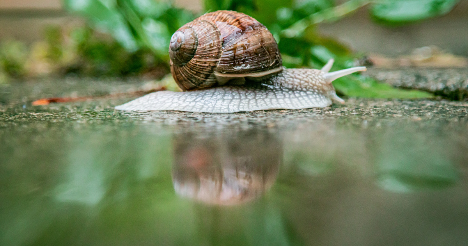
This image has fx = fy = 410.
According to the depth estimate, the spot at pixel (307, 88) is 15.3 cm from the camera.
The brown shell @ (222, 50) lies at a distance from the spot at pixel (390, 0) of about 11.7 cm.
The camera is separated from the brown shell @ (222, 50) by 14.7 cm.
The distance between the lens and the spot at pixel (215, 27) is 15.0 cm.
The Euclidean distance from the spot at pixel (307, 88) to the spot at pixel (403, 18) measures 9.3 cm.
